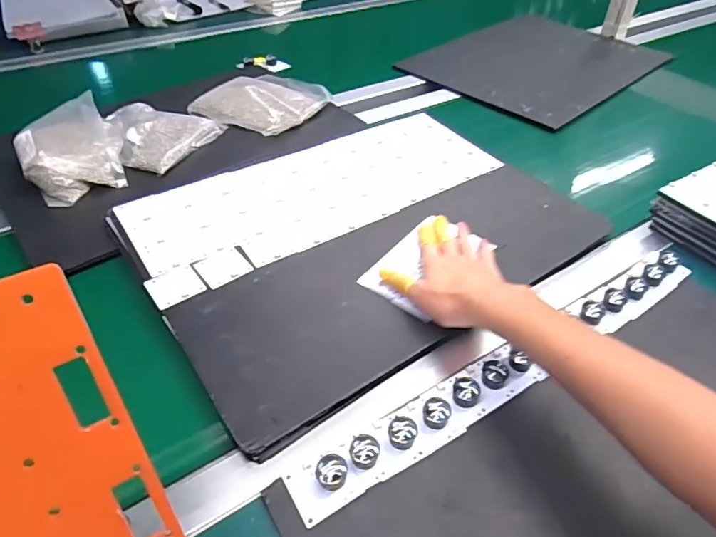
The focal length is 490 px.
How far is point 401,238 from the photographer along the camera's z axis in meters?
0.555

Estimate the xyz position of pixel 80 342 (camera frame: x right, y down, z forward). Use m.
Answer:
(-0.121, 0.033, 0.218)

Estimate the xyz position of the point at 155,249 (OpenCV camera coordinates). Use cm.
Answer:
(-21.6, -2.0, 52.9)

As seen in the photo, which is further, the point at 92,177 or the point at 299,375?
the point at 92,177

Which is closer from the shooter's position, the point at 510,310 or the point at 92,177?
the point at 510,310

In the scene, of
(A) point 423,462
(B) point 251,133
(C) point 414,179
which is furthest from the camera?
(B) point 251,133

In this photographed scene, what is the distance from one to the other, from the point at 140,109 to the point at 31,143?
17.3 centimetres

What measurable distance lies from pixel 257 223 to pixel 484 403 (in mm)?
318

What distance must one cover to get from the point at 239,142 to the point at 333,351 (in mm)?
401

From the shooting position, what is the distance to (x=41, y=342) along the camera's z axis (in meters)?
0.212

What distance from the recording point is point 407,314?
47.5 cm

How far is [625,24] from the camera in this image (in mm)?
1041

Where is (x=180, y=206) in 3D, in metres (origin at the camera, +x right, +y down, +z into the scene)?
(-0.209, -0.073, 0.584)

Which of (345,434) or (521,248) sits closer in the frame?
(345,434)

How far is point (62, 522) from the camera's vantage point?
215 mm

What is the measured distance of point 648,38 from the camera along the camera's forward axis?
1.149m

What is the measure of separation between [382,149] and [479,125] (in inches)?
8.83

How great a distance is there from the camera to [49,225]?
0.584 metres

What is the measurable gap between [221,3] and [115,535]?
4.201ft

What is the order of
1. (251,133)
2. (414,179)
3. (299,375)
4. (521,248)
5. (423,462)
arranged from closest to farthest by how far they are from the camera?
1. (423,462)
2. (299,375)
3. (521,248)
4. (414,179)
5. (251,133)

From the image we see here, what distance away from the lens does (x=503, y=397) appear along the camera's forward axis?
415mm

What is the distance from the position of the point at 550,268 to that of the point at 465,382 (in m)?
0.217

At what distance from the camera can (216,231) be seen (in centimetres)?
55.5
